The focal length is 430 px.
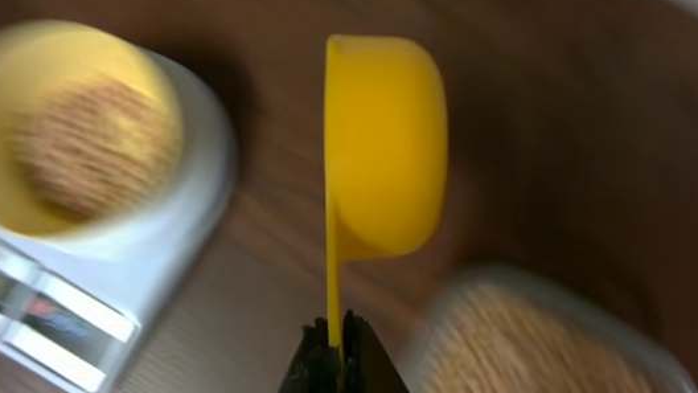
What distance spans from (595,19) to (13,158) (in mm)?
435

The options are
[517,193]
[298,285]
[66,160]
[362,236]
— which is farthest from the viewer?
[517,193]

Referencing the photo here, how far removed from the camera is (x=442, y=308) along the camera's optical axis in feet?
0.81

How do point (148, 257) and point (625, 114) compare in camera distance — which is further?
point (625, 114)

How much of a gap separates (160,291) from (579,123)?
33.5 centimetres

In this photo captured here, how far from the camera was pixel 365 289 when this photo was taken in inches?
12.07

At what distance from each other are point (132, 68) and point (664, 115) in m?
0.39

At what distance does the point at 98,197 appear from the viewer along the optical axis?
0.25 metres

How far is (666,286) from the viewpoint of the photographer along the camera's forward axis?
33.0cm

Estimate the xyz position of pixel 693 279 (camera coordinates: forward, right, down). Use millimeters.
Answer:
(333, 259, 63)

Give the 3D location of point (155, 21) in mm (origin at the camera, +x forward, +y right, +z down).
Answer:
(324, -149, -134)

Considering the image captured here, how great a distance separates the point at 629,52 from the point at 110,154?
0.40m

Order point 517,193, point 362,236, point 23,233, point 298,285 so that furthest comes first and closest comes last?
point 517,193 > point 298,285 > point 23,233 > point 362,236

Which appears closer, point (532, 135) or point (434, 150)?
point (434, 150)

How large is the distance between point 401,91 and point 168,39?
283 mm

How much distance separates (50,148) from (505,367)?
11.94 inches

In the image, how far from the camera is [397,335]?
30.4 cm

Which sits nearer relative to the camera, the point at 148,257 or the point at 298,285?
the point at 148,257

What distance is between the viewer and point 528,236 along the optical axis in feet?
1.07

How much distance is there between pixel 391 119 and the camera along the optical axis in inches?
3.91

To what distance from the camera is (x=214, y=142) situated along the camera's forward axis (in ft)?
0.92

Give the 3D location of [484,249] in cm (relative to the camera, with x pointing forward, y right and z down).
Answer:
(32.0, 9.9, 3.9)

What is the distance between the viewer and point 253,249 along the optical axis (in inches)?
11.93
